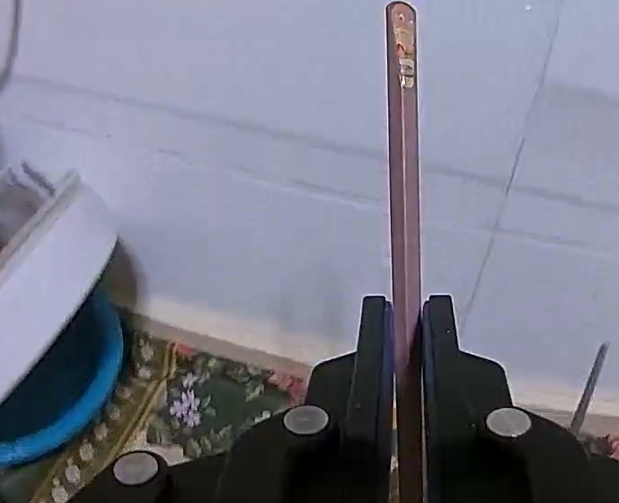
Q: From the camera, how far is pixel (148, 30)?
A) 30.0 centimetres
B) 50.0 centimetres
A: A
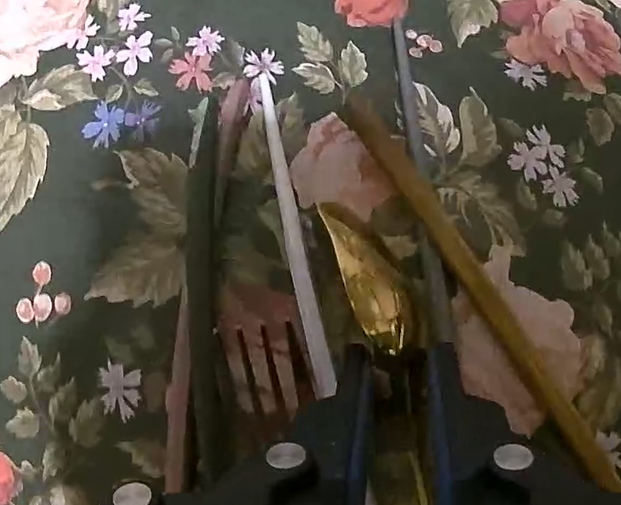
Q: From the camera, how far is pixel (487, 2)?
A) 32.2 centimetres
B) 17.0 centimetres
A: B
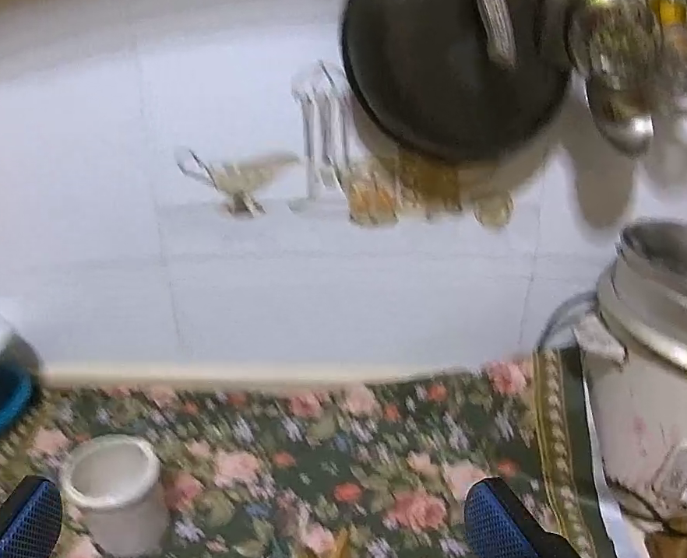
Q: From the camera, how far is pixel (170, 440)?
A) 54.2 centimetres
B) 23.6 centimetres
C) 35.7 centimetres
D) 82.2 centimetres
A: A
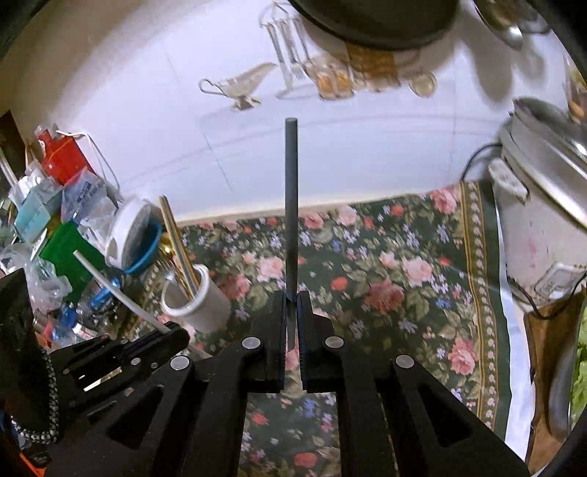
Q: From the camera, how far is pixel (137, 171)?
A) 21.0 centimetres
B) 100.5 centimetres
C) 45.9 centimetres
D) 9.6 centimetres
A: C
